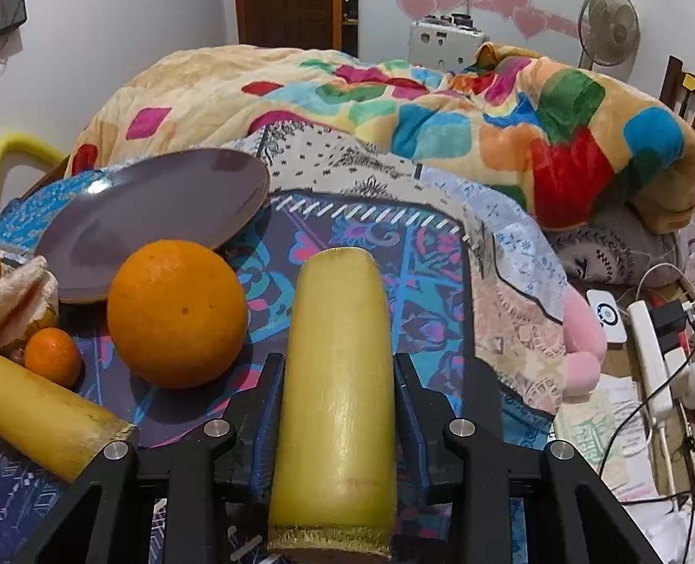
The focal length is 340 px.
Operator: Estimate the distance from the camera to the spot at pixel column 226, row 494. Use cm. Tell me briefly.
Robot: Maybe 6.0cm.
Operator: Estimate the distance from the camera to the yellow cane-like stalk seen at column 337, row 390. Use cm. Tell me briefly.
Robot: Maybe 9.0cm.
Operator: Estimate the distance from the camera to the spot at pixel column 554, row 376. Use cm. Tell me briefly.
Robot: Maybe 29.9cm.
